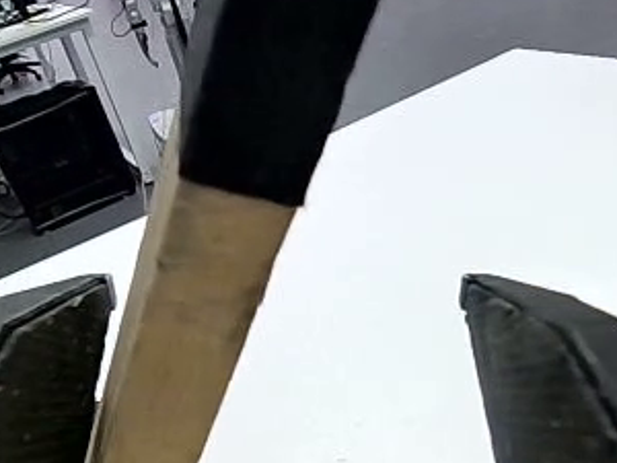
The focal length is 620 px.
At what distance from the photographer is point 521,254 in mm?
389

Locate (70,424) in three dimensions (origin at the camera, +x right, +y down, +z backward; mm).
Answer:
(-31, 25, -79)

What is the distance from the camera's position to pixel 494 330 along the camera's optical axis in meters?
0.081

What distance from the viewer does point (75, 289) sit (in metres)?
0.080

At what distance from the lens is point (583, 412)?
6.3 centimetres

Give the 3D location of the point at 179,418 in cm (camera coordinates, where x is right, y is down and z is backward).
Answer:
(-1.7, 2.4, -8.0)

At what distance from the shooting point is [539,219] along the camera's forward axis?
1.360 feet

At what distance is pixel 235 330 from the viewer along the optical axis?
80 mm

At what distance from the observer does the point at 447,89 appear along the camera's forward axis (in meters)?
0.662

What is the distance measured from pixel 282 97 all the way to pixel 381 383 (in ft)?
0.866

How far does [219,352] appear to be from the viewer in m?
0.079

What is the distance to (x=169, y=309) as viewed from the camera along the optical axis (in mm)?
78

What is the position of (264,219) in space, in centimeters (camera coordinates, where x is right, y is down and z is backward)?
(-0.6, -0.2, -8.1)

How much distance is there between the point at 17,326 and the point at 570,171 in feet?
1.468

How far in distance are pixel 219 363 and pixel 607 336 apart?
0.151ft
